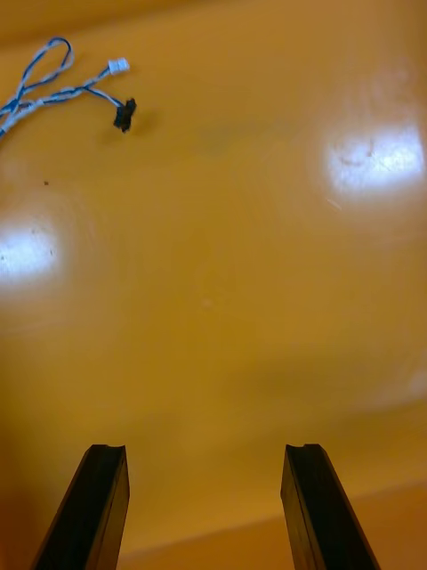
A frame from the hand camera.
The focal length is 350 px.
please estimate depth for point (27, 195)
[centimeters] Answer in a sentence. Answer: Along the camera's viewing axis, point (27, 195) is 17.2cm out.
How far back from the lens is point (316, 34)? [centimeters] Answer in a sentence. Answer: In this image, the depth of point (316, 34) is roughly 17.0cm.
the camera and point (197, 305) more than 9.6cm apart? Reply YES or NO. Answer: YES.
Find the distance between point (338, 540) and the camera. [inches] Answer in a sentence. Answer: Point (338, 540) sits 2.8in from the camera.
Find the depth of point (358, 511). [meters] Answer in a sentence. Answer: From the viewpoint of this photo, point (358, 511) is 0.184m away.
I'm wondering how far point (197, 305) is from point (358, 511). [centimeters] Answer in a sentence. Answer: The 3D distance between point (358, 511) and point (197, 305) comes to 13.9cm.
